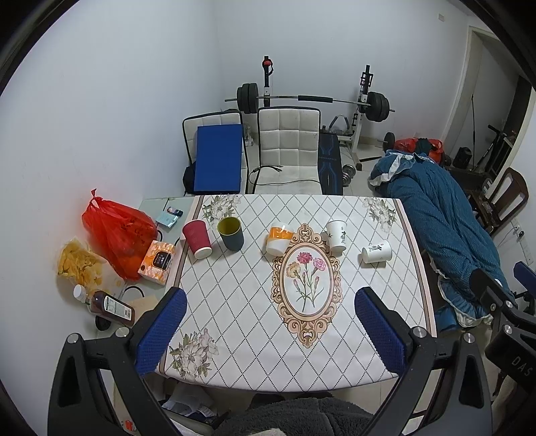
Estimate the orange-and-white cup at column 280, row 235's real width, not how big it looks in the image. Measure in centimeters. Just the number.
7.0
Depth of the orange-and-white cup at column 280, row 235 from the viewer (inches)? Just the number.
25.0
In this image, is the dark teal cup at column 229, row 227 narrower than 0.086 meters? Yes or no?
yes
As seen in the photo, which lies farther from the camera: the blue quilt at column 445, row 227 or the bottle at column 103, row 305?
blue quilt
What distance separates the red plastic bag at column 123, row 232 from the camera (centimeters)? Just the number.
56.8
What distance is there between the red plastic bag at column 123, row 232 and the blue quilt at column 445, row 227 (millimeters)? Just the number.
1843
